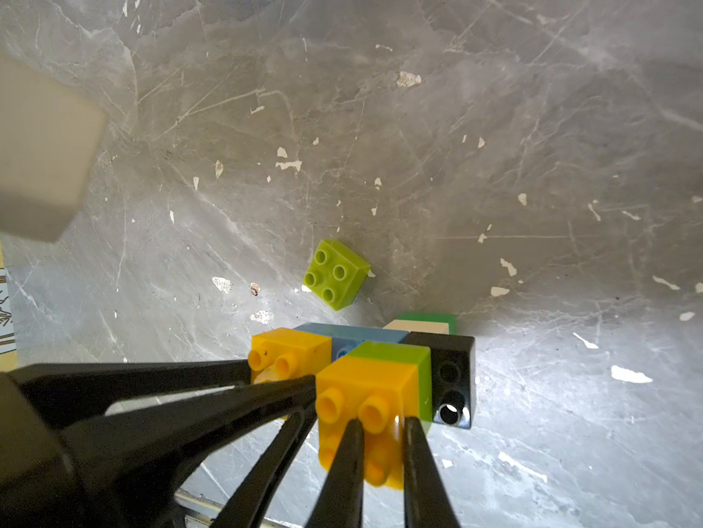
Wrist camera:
* **the yellow brick at [288, 354] offset left or right (centimeters; count left as positive):** 4
* **the yellow brick at [288, 354] camera range (centimeters):** 13
